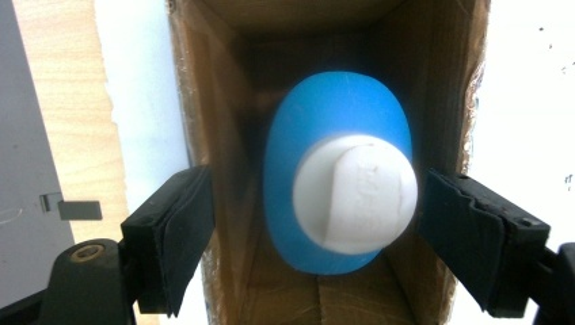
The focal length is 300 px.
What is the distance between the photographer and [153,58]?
10.23 inches

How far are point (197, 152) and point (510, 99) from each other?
274mm

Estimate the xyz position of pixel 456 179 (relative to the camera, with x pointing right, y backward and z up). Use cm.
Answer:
(4.8, -8.3, -0.5)

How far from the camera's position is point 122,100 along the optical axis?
0.890 feet

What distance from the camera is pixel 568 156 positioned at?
0.863ft

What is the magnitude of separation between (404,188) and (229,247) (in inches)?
3.72

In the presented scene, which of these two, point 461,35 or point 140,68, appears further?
point 140,68

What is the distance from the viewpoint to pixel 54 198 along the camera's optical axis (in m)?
0.330

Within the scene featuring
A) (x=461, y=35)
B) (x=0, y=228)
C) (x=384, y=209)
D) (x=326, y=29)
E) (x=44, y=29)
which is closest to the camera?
(x=384, y=209)

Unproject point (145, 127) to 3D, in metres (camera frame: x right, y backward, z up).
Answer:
(-0.133, -0.276, 0.033)

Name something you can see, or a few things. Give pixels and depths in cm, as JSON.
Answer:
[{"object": "round white cap", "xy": [354, 195], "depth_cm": 6.8}, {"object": "blue bottle", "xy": [336, 168], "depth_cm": 6.7}]

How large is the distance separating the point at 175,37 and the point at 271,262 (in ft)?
0.480

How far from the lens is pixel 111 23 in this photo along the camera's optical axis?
25.6cm

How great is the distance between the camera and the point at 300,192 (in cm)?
7.5

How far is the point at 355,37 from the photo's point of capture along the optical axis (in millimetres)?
240

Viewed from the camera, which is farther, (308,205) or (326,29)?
(326,29)

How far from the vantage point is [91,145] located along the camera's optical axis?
293mm

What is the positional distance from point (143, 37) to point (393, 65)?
0.706ft
